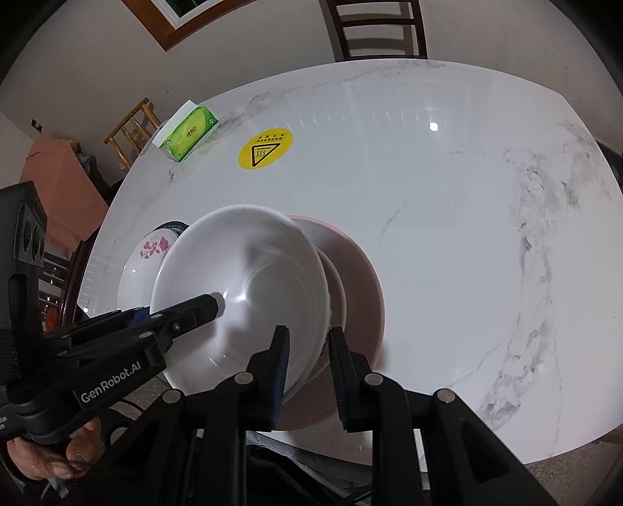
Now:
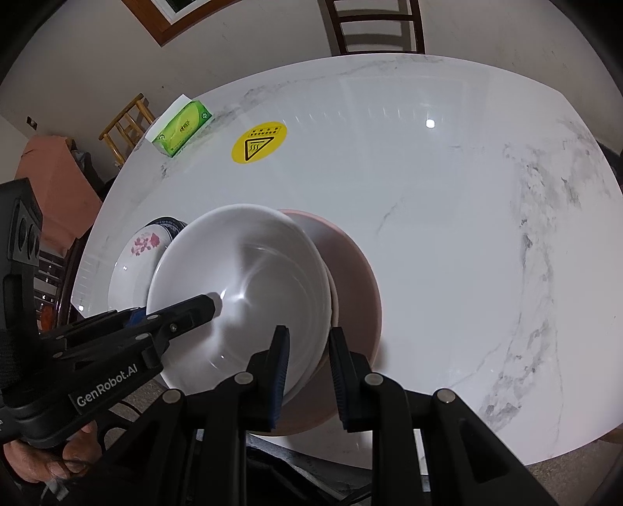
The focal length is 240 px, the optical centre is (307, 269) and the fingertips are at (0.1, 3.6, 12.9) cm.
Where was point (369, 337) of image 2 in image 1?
[371, 338]
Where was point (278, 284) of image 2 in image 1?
[280, 284]
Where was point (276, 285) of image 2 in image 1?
[278, 286]
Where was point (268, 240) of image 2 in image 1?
[270, 240]
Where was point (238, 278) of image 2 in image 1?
[240, 278]
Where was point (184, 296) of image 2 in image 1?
[187, 295]
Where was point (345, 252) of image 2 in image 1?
[349, 255]
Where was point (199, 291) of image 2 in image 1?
[202, 291]
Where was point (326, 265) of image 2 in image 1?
[334, 268]
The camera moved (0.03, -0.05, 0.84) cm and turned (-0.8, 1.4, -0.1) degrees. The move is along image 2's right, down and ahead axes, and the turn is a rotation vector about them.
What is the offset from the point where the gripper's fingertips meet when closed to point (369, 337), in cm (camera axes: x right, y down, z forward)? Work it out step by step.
Match in image 1: (371, 338)
Lens distortion: small
Without the rotation = (371, 338) rotated by (0.8, -1.4, 0.1) degrees = (364, 334)
Disparity in x = 364 - 369 = -5 px, too small to triangulate
Depth ~ 12.3 cm
Right of the camera ~ 3.3 cm
Down from the camera ~ 3.7 cm
Offset = (right, down, depth) - fingertips = (3.3, 3.7, 12.3) - (0.1, 3.6, 12.9) = (3.2, 0.1, -0.6) cm
If I closed now, would that point be between the fingertips? maybe
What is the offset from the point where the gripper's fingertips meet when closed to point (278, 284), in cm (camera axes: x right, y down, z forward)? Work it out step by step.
Match in image 1: (280, 284)
Lens distortion: small
Without the rotation = (280, 284) rotated by (0.8, -1.4, 0.1) degrees = (274, 281)
Disparity in x = 274 - 278 = -4 px, too small to triangulate
Depth ~ 15.9 cm
Right of the camera = (x - centre x) * depth / focal length = (278 - 307) * 15.9 / 240 = -1.9 cm
Down from the camera = (y - centre y) * depth / focal length = (284 - 269) * 15.9 / 240 = 1.0 cm
Offset = (right, down, depth) - fingertips = (-1.9, 1.0, 15.9) - (0.1, 3.6, 12.9) = (-2.0, -2.6, 3.0) cm
If I closed now, would that point be between the fingertips? no
